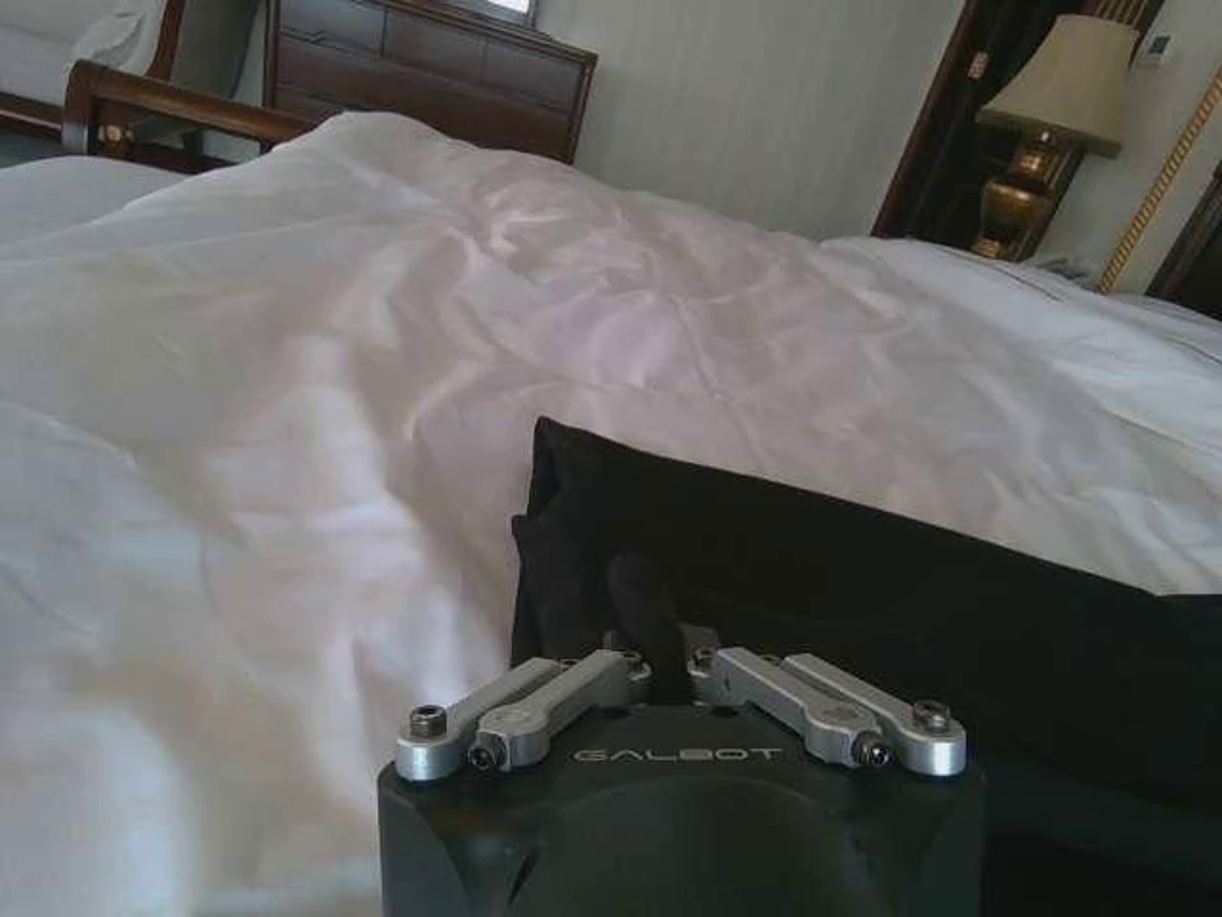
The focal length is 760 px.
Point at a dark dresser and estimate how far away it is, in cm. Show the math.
Location: (493, 85)
Opposite edges: (267, 42), (587, 96)
Span in pixels = √((587 - 267)² + (96 - 42)²) = 325 px
Physical span ≈ 113.3 cm
Depth = focal length × physical span / span in pixels = 760 × 113.3 / 325 = 264.9 cm
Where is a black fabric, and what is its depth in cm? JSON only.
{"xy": [1079, 677], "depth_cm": 35.8}
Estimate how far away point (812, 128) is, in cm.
343.0
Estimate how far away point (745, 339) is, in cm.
71.8
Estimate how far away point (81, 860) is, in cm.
18.1
